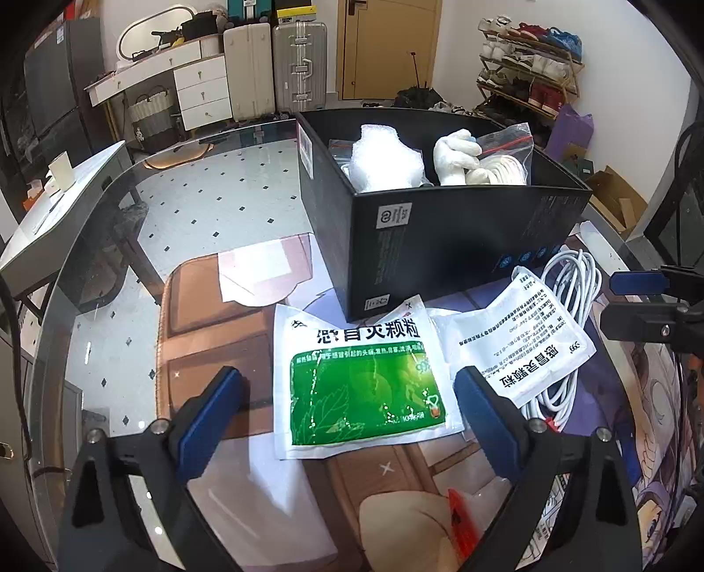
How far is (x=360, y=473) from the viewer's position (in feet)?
0.30

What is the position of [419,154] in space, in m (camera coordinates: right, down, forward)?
(0.039, -0.079, 0.137)

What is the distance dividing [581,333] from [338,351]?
0.419ft

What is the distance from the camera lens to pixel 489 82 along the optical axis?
1.11 metres

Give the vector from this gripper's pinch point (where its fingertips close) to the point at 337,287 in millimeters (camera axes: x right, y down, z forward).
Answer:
(-6, -37, 6)

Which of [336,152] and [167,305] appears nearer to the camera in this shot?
[167,305]

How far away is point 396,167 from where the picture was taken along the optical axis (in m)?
0.13

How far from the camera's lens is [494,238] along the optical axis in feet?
0.39

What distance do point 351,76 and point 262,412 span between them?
8.020 feet

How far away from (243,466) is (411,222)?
0.12 metres

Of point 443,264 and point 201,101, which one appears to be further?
point 201,101

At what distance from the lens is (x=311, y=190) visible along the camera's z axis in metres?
0.15

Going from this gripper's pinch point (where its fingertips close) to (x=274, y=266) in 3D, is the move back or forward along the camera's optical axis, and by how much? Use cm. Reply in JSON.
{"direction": "forward", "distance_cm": 2.8}

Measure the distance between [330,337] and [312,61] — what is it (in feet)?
5.96

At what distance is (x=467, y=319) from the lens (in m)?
0.12

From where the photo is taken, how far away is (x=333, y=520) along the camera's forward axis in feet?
0.26

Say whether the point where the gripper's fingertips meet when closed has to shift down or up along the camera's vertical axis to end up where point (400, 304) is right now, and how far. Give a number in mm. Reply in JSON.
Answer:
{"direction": "up", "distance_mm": 28}

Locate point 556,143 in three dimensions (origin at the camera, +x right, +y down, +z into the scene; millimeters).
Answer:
(1034, -749, 903)

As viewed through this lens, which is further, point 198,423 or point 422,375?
point 422,375

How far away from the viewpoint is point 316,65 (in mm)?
1237

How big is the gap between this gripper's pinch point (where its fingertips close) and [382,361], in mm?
20

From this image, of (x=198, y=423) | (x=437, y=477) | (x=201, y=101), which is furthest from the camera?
(x=201, y=101)

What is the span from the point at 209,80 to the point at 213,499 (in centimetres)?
191.0

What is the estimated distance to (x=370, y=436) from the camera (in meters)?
0.10

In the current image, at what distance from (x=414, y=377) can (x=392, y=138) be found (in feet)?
0.43

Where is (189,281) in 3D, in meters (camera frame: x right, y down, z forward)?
(-0.102, -0.007, 0.150)

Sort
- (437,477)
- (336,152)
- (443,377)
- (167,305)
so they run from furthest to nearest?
1. (336,152)
2. (167,305)
3. (443,377)
4. (437,477)
